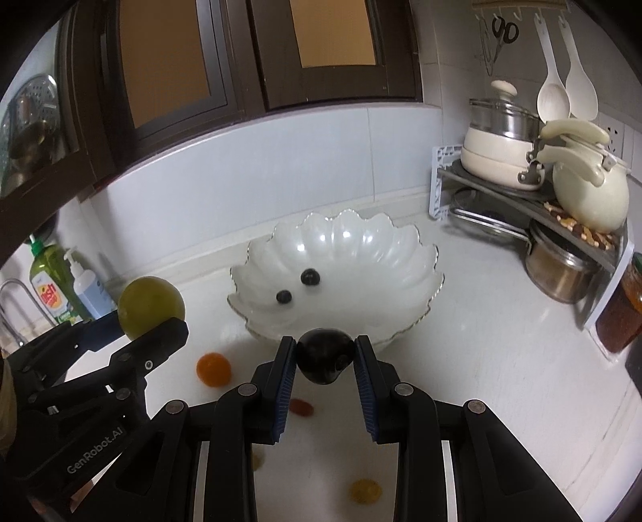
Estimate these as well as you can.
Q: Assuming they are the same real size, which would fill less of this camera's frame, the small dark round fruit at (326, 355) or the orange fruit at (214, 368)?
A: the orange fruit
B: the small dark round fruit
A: A: the orange fruit
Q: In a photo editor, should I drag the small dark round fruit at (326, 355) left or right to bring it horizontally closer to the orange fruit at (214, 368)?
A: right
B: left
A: B: left
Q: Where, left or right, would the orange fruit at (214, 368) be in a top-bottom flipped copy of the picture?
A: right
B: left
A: B: left
